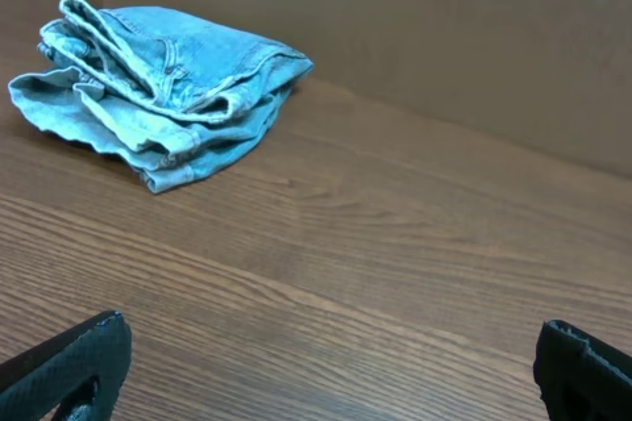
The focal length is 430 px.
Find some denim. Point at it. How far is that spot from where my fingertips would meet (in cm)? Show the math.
Where the fingertips would meet: pixel (331, 336), depth ≈ 9.5 cm
Denim: pixel (113, 90), depth ≈ 37.4 cm
Forward = object depth − fingertip depth = 37.4 − 9.5 = 27.9 cm
Right of the fingertips ≈ -19.5 cm
Down from the fingertips ≈ -11.8 cm
Straight-line distance = √(forward² + right² + down²) = √(27.9² + (-19.5)² + (-11.8)²) = 36.0 cm
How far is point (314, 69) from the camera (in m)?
0.61
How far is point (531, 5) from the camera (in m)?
0.50
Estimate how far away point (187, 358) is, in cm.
24.6
